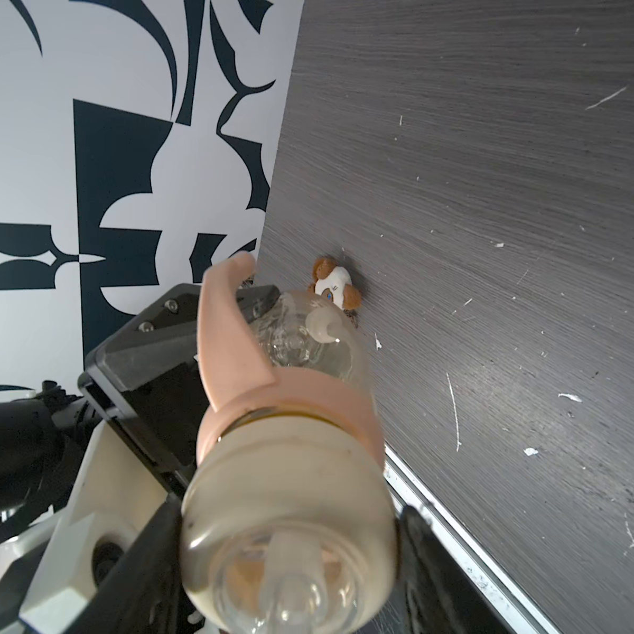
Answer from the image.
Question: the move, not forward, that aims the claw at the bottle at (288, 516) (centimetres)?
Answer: left by 0.3 centimetres, up by 1.5 centimetres

